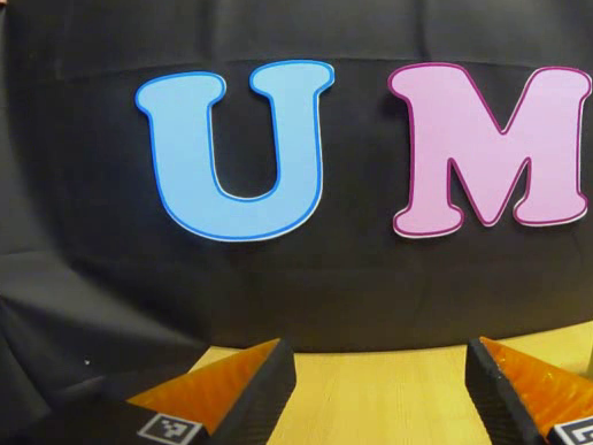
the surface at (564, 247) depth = 37.2 cm
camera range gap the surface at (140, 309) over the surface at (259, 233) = 6.6 cm
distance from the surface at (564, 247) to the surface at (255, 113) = 41.5 cm
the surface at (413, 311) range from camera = 43.0 cm
